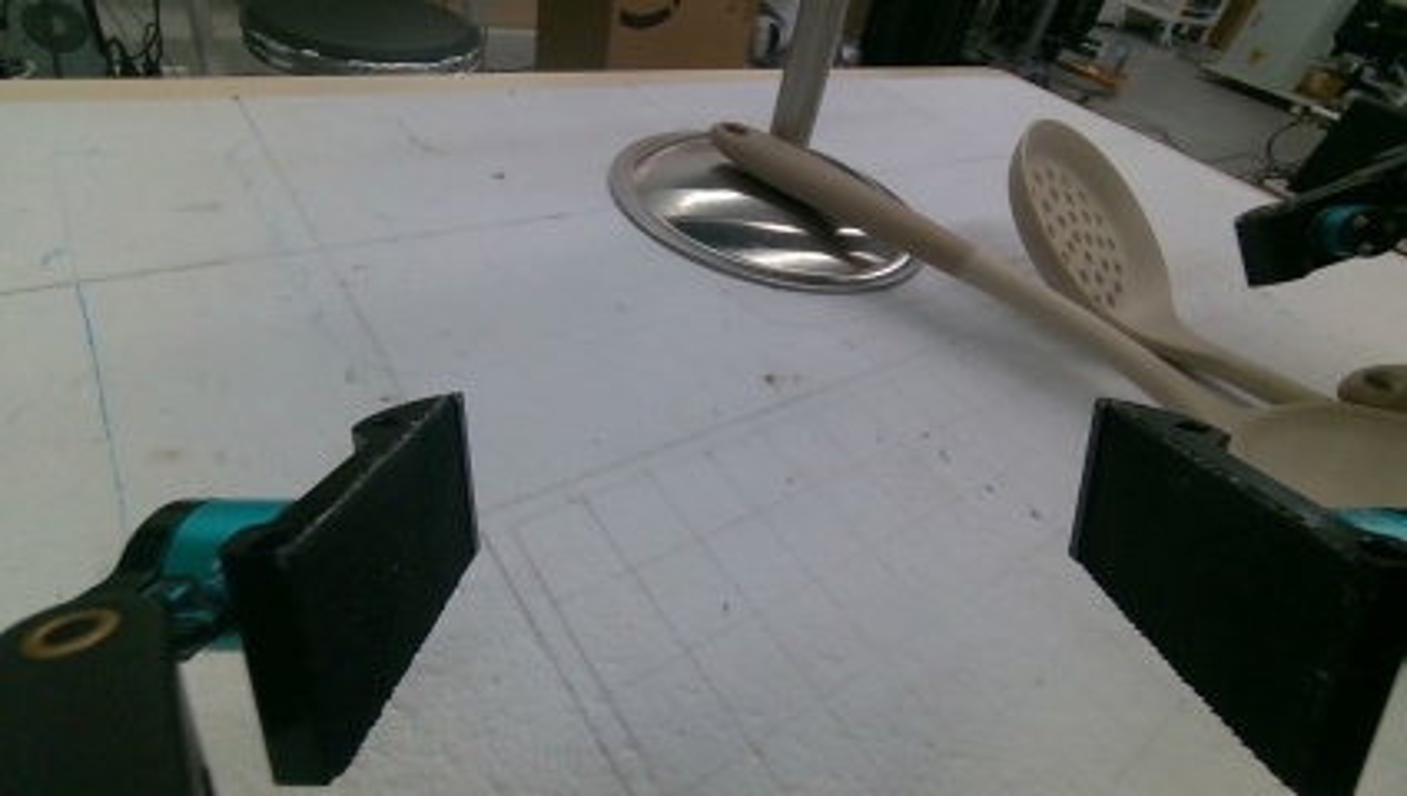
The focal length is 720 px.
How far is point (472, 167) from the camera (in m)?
0.31
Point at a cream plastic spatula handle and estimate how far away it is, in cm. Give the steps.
Position in the image: (774, 160)
Endpoints: (714, 126), (1238, 419)
Apparent size = √((1238 − 714)² + (419 − 126)²) = 600 px
True size ≈ 24.3 cm
Distance from the camera = focal length × true size / apparent size = 720 × 24.3 / 600 = 29.2 cm
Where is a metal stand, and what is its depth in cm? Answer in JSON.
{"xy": [731, 223], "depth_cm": 30.0}
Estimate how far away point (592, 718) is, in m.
0.14
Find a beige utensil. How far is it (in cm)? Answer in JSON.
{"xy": [1325, 446], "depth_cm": 26.4}
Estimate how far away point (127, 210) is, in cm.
23.6
